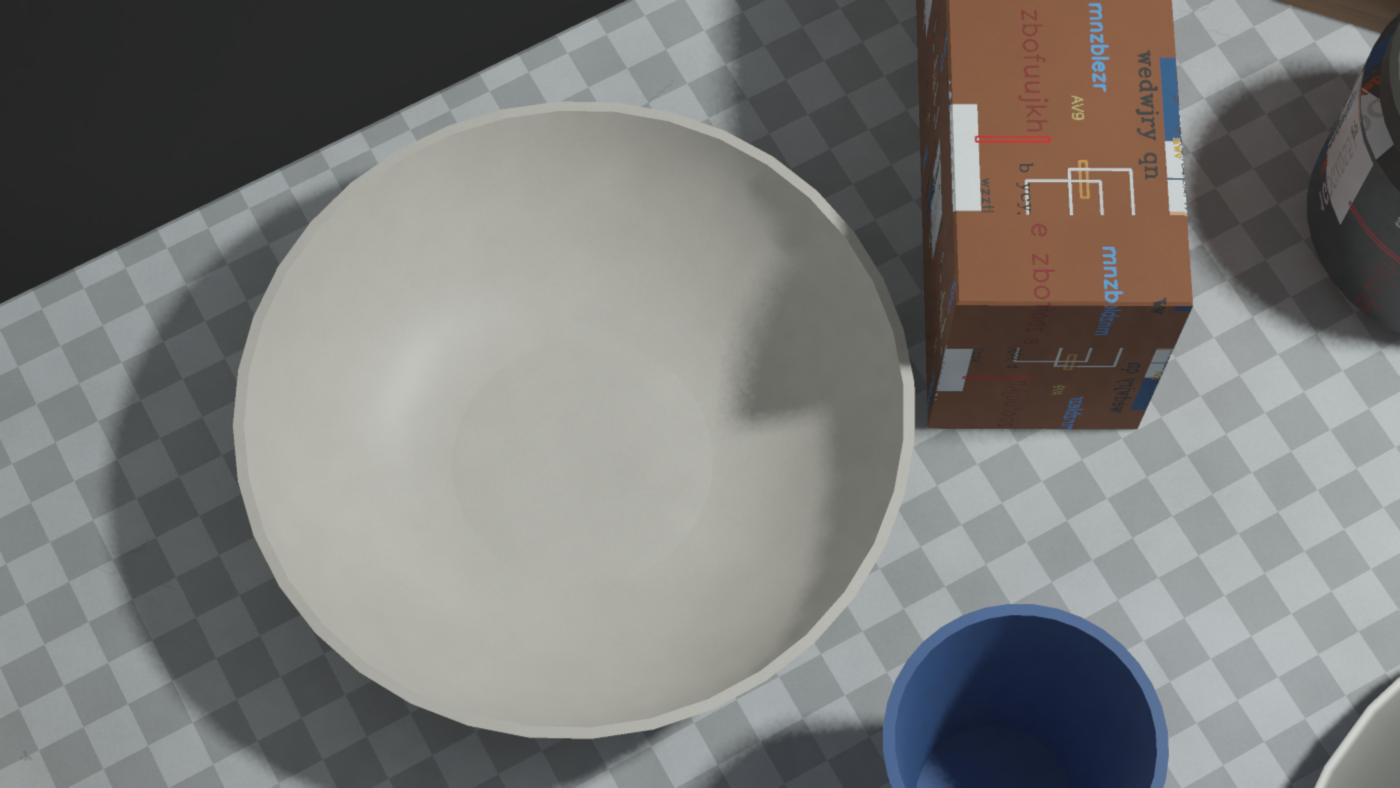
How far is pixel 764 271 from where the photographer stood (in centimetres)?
73.9

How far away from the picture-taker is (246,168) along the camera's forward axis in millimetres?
1784

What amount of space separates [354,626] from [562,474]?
0.268ft

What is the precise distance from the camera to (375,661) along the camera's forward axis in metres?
0.677

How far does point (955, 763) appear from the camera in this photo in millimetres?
704

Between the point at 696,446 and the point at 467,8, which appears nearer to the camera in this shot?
the point at 696,446

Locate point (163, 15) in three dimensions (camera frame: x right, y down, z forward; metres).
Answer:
(-0.388, -0.274, 1.829)

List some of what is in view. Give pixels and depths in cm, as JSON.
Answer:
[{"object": "bowl", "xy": [574, 420], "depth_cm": 74.2}]

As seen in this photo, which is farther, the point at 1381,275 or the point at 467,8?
the point at 467,8

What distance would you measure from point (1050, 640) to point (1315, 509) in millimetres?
125

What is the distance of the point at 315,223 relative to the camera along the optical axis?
71.4 cm

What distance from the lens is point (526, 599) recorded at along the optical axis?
0.721 m

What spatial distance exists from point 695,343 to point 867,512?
85 mm

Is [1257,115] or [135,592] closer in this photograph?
[135,592]

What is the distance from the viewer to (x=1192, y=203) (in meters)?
0.770

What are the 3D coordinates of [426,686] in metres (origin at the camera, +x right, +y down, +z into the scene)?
(-0.074, 0.079, 0.679)

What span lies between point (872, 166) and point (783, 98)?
0.118 feet

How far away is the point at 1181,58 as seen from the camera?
2.587 feet
